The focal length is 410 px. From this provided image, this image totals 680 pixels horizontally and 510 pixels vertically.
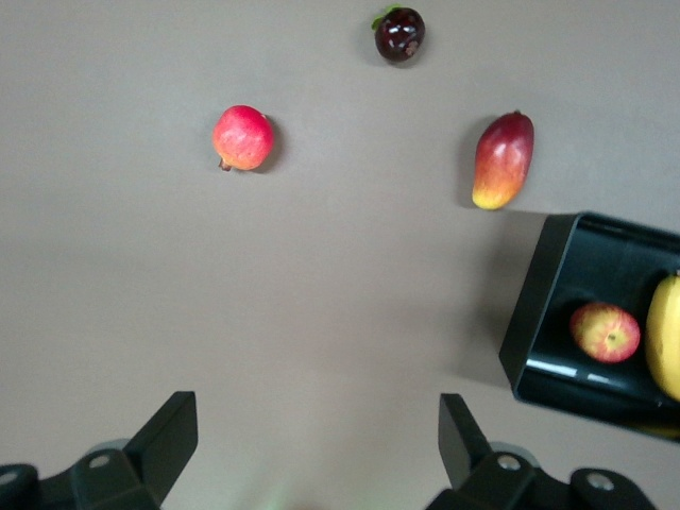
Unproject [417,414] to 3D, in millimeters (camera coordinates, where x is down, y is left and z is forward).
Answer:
(238, -113, 630)

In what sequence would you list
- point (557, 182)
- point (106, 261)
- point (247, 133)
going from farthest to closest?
point (106, 261) → point (557, 182) → point (247, 133)

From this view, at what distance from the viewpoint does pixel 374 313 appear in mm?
605

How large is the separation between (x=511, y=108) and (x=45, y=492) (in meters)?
0.584

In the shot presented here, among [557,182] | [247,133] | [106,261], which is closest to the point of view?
[247,133]

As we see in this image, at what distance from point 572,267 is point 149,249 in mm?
613

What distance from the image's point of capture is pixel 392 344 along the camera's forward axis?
0.612 meters

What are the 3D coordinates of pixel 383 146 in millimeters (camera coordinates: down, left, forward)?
(-154, -54, 559)

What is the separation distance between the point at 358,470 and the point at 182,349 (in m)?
0.340

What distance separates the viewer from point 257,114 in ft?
1.706

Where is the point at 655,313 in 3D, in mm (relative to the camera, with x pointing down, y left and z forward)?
(72, -415, 544)

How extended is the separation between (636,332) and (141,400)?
73.1 cm

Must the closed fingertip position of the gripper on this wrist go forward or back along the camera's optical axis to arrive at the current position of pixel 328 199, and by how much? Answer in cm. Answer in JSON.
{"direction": "forward", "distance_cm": 41.4}

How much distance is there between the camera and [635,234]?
20.98 inches

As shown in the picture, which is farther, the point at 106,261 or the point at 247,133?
the point at 106,261

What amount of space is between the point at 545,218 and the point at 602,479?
52.3 cm

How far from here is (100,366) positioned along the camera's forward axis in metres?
0.662

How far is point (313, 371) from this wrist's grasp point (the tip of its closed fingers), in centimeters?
48.1

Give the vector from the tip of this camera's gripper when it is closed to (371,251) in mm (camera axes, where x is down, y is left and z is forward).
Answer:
(-74, -50, 423)

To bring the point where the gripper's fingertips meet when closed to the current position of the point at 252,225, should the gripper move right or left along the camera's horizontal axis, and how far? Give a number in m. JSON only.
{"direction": "left", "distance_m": 0.121}

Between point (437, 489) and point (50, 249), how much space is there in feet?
2.341

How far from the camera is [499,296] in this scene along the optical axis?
586 mm

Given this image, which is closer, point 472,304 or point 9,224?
point 472,304

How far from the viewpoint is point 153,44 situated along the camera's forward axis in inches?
22.09

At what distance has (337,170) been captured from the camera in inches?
22.44

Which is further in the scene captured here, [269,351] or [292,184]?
[269,351]

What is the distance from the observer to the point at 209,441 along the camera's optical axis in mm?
671
